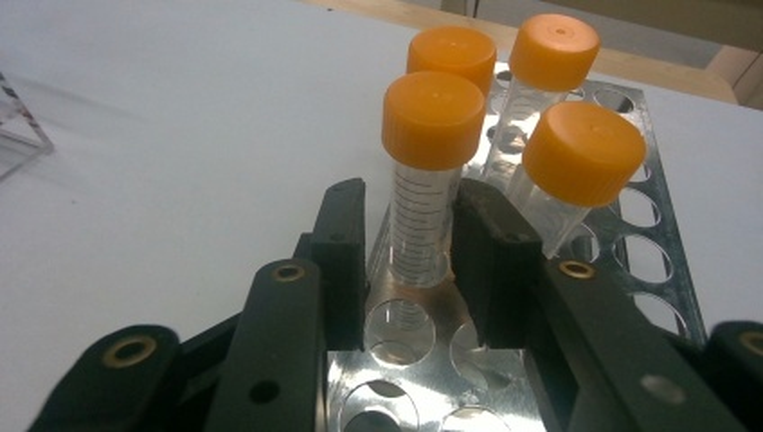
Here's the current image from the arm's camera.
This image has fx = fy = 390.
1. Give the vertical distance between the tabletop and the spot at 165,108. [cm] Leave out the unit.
0.0
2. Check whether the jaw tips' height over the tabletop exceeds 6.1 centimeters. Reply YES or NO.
YES.
